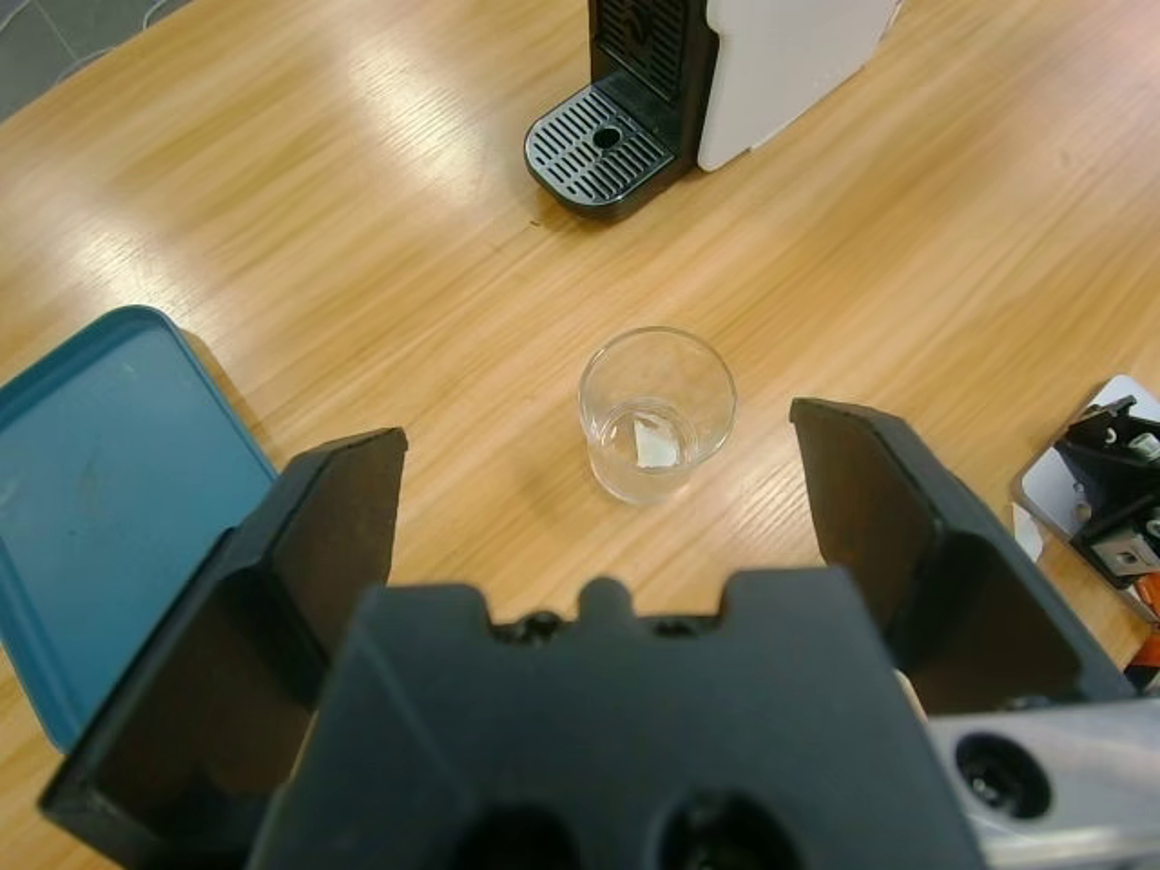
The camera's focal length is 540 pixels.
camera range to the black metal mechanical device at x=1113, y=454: 28.7 centimeters
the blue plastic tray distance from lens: 32.2 centimeters
